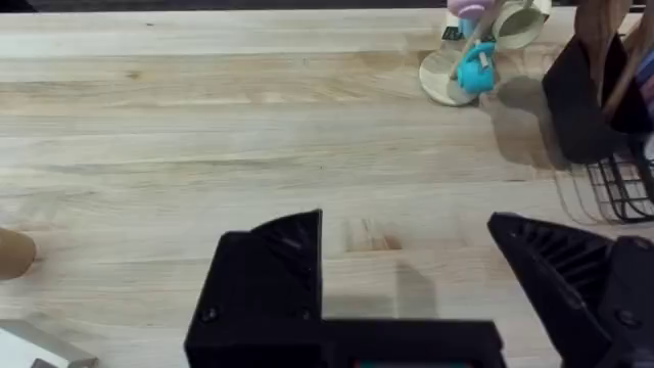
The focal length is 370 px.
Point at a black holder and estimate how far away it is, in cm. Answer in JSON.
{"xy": [603, 144], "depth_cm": 44.9}
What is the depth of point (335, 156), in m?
0.538
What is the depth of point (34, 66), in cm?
57.4
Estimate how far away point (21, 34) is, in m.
0.595
